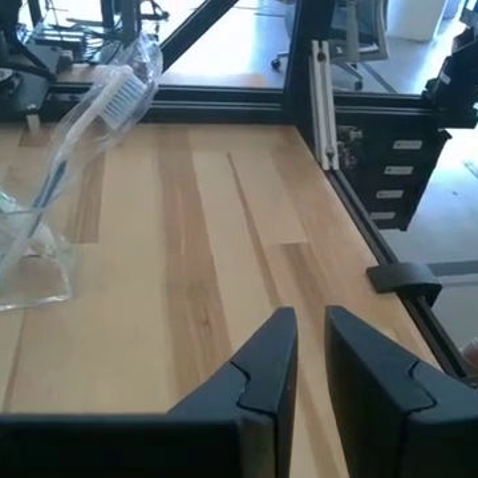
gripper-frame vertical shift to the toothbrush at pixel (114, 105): 47 millimetres up
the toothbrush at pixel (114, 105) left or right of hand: left
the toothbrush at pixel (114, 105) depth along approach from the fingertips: 136 millimetres
